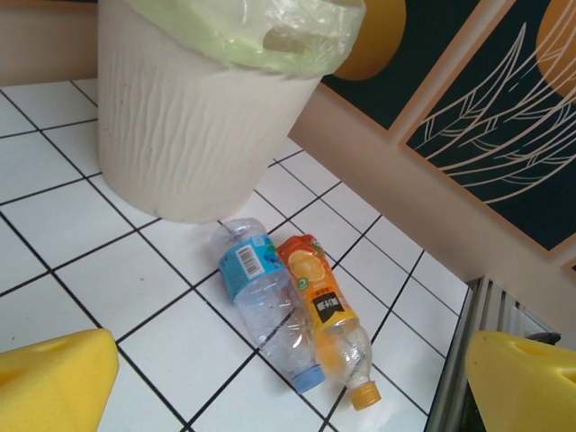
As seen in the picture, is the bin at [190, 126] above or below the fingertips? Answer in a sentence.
The bin at [190, 126] appears above the fingertips in the picture.
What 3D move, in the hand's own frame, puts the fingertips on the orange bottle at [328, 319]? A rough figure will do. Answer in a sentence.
The fingertips will meet the orange bottle at [328, 319] after a gripper-frame move of 0.04 m to the right, 0.20 m down and 0.23 m forward.
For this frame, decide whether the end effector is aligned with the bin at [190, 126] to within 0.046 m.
No.
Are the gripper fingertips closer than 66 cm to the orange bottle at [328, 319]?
Yes.
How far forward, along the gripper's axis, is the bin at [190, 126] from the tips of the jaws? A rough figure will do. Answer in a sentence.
Only counting the approach direction, the bin at [190, 126] is forward of the fingertip plane by 0.28 m.
